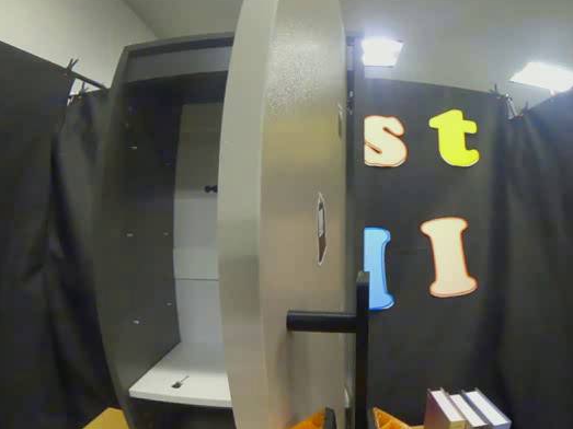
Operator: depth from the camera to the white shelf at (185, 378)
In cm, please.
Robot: The camera is separated from the white shelf at (185, 378) by 50.9 cm.
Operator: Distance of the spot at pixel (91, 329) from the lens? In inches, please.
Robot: In camera coordinates, the spot at pixel (91, 329) has a depth of 37.8 in.
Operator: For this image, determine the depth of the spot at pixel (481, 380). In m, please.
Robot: The spot at pixel (481, 380) lies at roughly 1.041 m from the camera.
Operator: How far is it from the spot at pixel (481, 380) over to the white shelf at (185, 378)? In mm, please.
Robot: The distance of the spot at pixel (481, 380) from the white shelf at (185, 378) is about 1102 mm.
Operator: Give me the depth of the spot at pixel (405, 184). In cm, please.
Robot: The spot at pixel (405, 184) lies at roughly 126.0 cm from the camera.
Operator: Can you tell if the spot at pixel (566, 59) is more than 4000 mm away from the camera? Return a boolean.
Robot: false
